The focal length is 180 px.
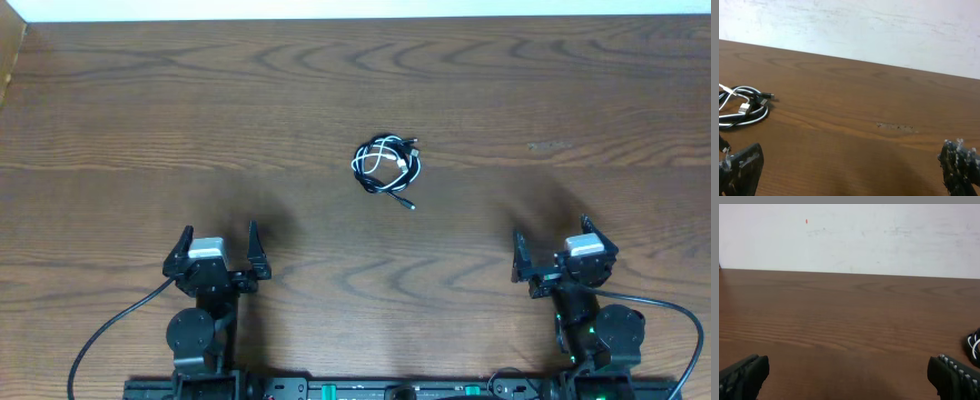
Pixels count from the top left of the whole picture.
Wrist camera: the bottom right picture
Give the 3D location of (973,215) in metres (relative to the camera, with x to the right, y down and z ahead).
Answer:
(0.346, -0.242, 0.486)

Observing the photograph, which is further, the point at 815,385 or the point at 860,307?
the point at 860,307

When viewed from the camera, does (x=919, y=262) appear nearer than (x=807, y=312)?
No

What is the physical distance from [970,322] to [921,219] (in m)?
0.31

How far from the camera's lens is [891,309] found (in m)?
0.43

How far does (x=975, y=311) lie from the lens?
0.42 metres

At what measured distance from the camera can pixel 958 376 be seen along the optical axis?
0.233ft

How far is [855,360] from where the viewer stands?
0.983 ft

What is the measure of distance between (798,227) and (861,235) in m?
0.20

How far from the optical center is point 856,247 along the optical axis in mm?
560

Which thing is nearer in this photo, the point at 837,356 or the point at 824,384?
the point at 824,384

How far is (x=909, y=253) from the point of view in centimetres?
55.5

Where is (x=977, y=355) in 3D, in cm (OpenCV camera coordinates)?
(21.2, 8.8, 28.8)

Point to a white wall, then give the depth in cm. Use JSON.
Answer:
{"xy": [864, 234], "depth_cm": 53.8}

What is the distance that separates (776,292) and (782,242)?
0.19 metres

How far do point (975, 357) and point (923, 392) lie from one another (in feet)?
0.37

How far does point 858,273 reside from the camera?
1.995ft

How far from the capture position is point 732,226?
562 mm
